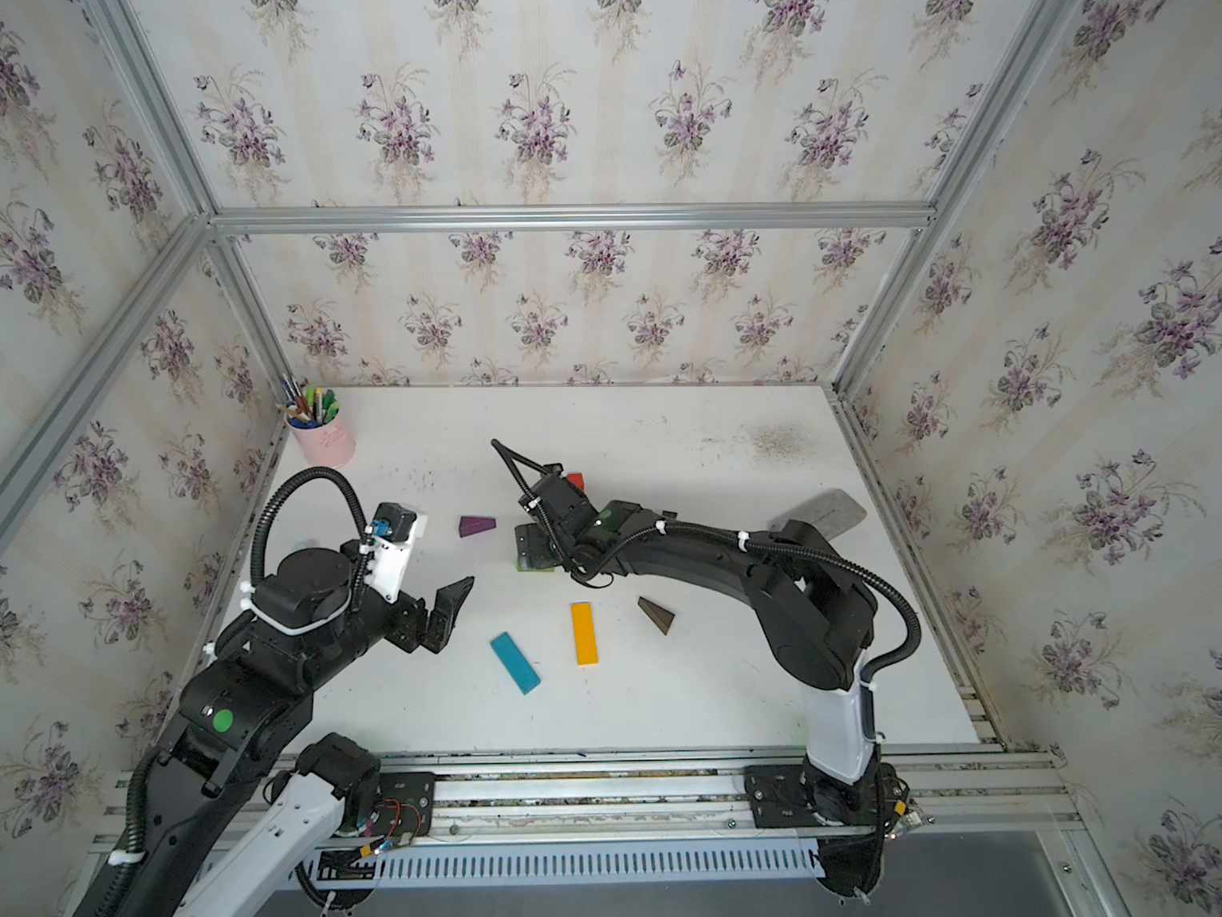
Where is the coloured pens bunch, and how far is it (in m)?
(305, 407), 1.041 m
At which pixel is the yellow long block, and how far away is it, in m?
(581, 613), 0.907 m
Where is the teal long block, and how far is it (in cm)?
(503, 644), 87.1 cm
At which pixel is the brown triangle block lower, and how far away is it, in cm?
(663, 618), 88.2 cm
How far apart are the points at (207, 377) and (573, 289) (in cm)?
65.1
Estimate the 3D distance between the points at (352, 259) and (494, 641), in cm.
70.2
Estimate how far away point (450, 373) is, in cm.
123.8
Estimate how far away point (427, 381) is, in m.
1.24
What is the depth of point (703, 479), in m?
1.10
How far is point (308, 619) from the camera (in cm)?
46.3
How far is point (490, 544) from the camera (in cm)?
98.7
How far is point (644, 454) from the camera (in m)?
1.12
